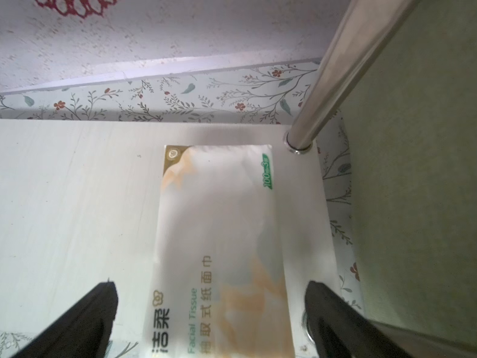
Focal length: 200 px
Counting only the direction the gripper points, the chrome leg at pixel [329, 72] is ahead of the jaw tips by 10.5 centimeters.
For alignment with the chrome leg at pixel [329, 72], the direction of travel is right.
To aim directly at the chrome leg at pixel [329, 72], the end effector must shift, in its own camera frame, up.
